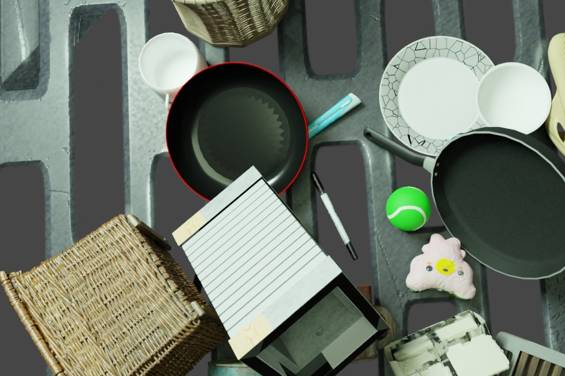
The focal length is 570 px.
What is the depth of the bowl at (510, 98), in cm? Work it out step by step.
Edges: (477, 98), (551, 98)
Actual size ≈ 11.1 cm
Size in the image = 551 − 477 = 74 px
Distance from the camera = focal length × actual size / size in the image = 570 × 11.1 / 74 = 85.5 cm
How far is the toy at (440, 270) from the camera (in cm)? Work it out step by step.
Edges: (406, 276), (473, 276)
Actual size ≈ 9.8 cm
Size in the image = 473 − 406 = 67 px
Distance from the camera = focal length × actual size / size in the image = 570 × 9.8 / 67 = 83.4 cm
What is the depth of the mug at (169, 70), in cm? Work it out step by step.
Edges: (191, 40), (148, 86)
Actual size ≈ 9.5 cm
Size in the image = √((191 − 148)² + (86 − 40)²) = 63 px
Distance from the camera = focal length × actual size / size in the image = 570 × 9.5 / 63 = 86.0 cm
